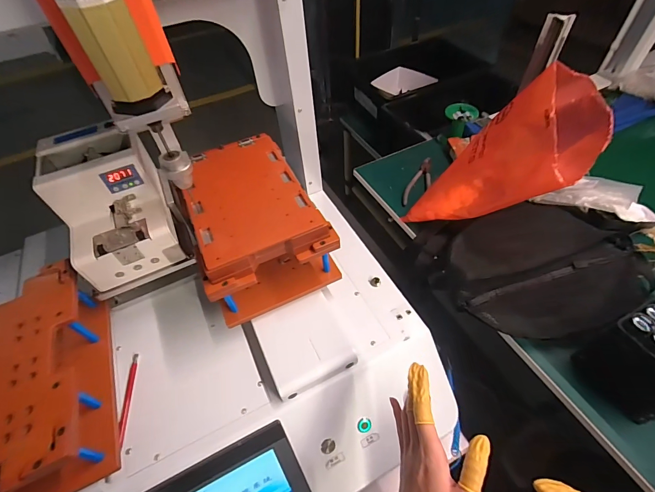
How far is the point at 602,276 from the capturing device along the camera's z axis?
0.52m

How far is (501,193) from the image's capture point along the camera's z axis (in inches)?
19.51

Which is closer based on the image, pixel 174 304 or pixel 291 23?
pixel 291 23

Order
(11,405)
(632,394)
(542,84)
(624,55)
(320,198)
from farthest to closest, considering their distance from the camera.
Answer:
(624,55) > (320,198) > (542,84) > (632,394) > (11,405)

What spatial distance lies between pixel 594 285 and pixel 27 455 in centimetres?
74.4

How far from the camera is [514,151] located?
47.2 cm

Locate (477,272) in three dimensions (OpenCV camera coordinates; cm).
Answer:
(23.4, 4.1, 52.9)

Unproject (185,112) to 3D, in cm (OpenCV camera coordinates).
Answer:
(-17.3, -16.2, 41.1)

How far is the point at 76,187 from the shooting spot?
461 mm

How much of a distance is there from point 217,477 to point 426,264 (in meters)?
0.45

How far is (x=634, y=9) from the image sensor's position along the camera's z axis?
2.769 feet

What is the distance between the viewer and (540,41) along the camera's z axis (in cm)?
61.0

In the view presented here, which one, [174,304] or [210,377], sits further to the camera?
[174,304]

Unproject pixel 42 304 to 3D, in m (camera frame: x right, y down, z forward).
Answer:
(-0.374, 0.077, 0.444)

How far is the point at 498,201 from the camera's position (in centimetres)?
50.2

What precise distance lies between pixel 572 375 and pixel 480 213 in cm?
25.7

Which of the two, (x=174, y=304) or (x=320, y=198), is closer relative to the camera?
(x=174, y=304)

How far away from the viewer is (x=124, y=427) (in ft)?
1.53

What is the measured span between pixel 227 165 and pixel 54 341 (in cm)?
32.9

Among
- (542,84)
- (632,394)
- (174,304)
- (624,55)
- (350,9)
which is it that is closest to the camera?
(632,394)

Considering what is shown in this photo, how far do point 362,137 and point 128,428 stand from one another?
117.7 centimetres

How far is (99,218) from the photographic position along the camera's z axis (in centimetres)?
48.3

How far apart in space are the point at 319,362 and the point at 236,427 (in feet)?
0.46
